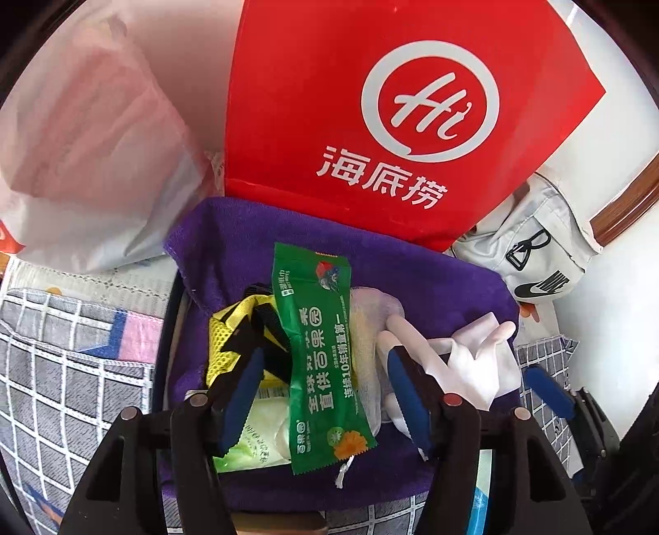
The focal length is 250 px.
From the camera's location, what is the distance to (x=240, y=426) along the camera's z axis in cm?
7.8

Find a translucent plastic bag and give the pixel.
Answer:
(91, 157)

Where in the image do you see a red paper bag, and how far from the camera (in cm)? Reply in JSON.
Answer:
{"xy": [371, 124], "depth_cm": 12.3}

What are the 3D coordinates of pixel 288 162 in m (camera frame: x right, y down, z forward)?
(-0.025, -0.082, 0.153)

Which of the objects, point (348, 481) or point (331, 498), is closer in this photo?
point (331, 498)

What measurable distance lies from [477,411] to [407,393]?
30 millimetres

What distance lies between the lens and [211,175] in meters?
0.185

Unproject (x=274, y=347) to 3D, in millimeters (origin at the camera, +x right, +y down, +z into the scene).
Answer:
(-27, 32, 127)

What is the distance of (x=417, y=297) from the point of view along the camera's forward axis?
237mm

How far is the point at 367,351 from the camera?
0.161 metres

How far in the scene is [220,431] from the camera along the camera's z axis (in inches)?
2.53

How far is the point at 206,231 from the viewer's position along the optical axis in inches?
6.52

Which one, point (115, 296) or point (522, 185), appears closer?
point (115, 296)

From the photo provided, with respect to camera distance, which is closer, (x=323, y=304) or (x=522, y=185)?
(x=323, y=304)

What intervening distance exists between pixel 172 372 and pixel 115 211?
10.6cm

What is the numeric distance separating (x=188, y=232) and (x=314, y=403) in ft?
0.442

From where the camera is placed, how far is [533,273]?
242 millimetres

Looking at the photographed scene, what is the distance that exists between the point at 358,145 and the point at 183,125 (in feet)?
0.399

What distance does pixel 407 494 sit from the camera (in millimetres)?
131
